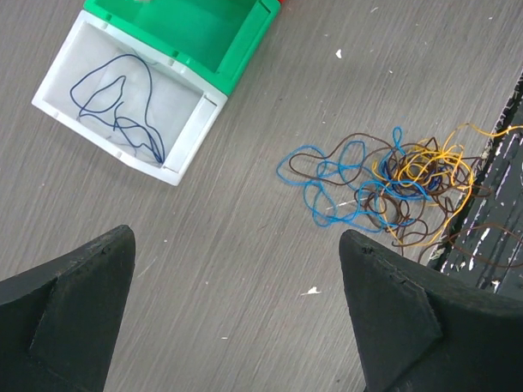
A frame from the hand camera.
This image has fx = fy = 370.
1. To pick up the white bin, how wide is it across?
Somewhere near 118 millimetres.
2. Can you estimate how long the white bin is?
Probably 185 millimetres.
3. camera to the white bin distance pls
It's 469 millimetres away.
